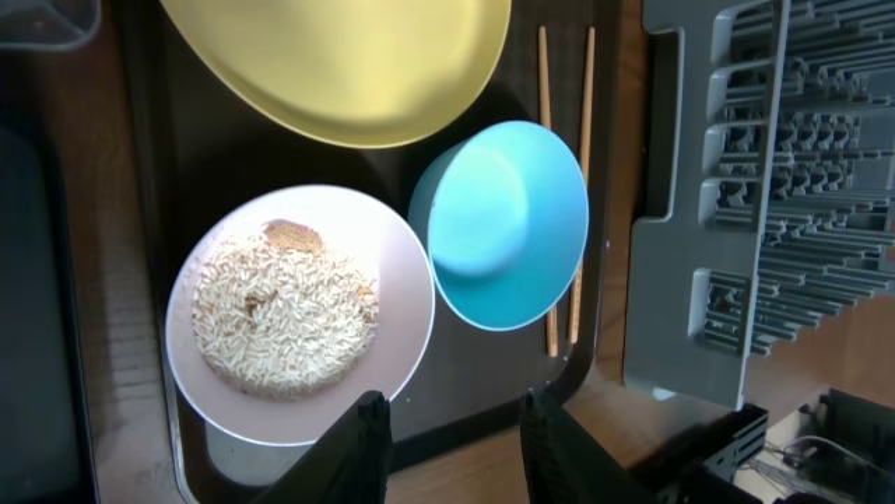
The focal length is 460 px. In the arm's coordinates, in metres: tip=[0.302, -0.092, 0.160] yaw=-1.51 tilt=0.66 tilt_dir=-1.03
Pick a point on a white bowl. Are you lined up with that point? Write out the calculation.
White bowl: pixel (353, 219)
Going straight down, the gripper lands at: (267, 276)
Error right in the image ≈ 0.041 m
Error up in the image ≈ 0.028 m
Image right, in the arm's axes = (cos(yaw), sin(yaw)) = (cos(-1.51), sin(-1.51)) = (0.061, -0.998)
Image up, in the arm's axes = (-sin(yaw), cos(yaw)) = (0.998, 0.061)
Move = error right · image right + error up · image up = 0.041 · (0.061, -0.998) + 0.028 · (0.998, 0.061) = (0.030, -0.039) m
New position = tip + move = (0.302, -0.092) + (0.030, -0.039) = (0.332, -0.131) m
Length of the move = √(0.030² + (-0.039)²) = 0.049 m
Lined up (within 0.02 m)? 0.049 ≥ 0.02, so no
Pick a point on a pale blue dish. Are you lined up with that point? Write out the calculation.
Pale blue dish: pixel (498, 203)
Going straight down, the gripper lands at: (267, 276)
Error right in the image ≈ 0.150 m
Error up in the image ≈ 0.032 m
Image right, in the arm's axes = (cos(yaw), sin(yaw)) = (cos(-1.51), sin(-1.51)) = (0.061, -0.998)
Image up, in the arm's axes = (-sin(yaw), cos(yaw)) = (0.998, 0.061)
Move = error right · image right + error up · image up = 0.150 · (0.061, -0.998) + 0.032 · (0.998, 0.061) = (0.041, -0.148) m
New position = tip + move = (0.302, -0.092) + (0.041, -0.148) = (0.343, -0.240) m
Length of the move = √(0.041² + (-0.148)²) = 0.154 m
Lined up (within 0.02 m)? 0.154 ≥ 0.02, so no
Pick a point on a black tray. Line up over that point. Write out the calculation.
Black tray: pixel (218, 156)
Going straight down, the gripper lands at: (267, 276)
Error right in the image ≈ -0.016 m
Error up in the image ≈ 0.058 m
Image right, in the arm's axes = (cos(yaw), sin(yaw)) = (cos(-1.51), sin(-1.51)) = (0.061, -0.998)
Image up, in the arm's axes = (-sin(yaw), cos(yaw)) = (0.998, 0.061)
Move = error right · image right + error up · image up = -0.016 · (0.061, -0.998) + 0.058 · (0.998, 0.061) = (0.057, 0.020) m
New position = tip + move = (0.302, -0.092) + (0.057, 0.020) = (0.359, -0.072) m
Length of the move = √(0.057² + 0.020²) = 0.060 m
Lined up to begin with (within 0.02 m)? 0.060 ≥ 0.02, so no
